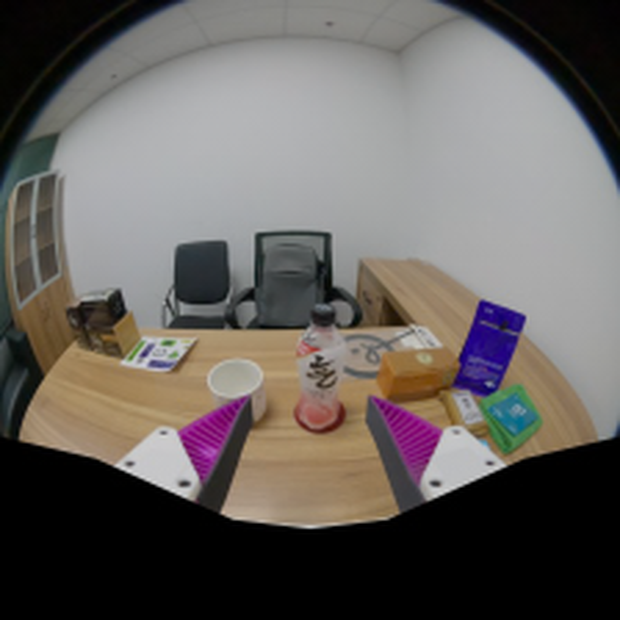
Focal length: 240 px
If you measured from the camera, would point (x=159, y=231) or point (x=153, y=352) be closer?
point (x=153, y=352)

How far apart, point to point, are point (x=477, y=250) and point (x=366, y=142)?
1.06 metres

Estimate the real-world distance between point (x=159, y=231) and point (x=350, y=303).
1.45 metres

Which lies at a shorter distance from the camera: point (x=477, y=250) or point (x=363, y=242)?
point (x=477, y=250)

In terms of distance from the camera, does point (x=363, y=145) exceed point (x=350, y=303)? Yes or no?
yes

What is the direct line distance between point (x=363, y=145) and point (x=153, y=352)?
1.69 metres

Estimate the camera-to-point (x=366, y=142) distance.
1.35 metres

